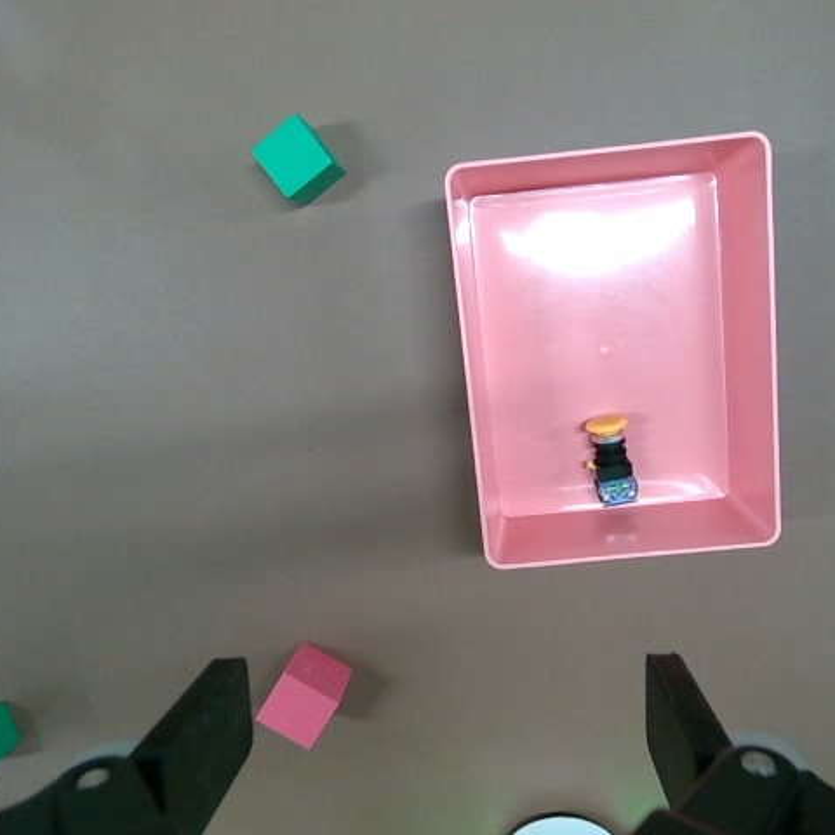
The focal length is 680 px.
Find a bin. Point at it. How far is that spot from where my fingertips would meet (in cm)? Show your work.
Where the fingertips would meet: at (448, 665), depth ≈ 16.4 cm
Bin: at (766, 350), depth ≈ 52.7 cm
Forward = object depth - fingertip depth = 52.7 - 16.4 = 36.3 cm
Right of the fingertips ≈ 22.6 cm
Down from the fingertips ≈ -11.5 cm
Distance = sqrt(forward^2 + right^2 + down^2) = sqrt(36.3^2 + 22.6^2 + (-11.5)^2) = 44.3 cm
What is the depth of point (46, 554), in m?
0.67
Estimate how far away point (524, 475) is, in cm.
64.1
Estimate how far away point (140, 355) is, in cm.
62.8
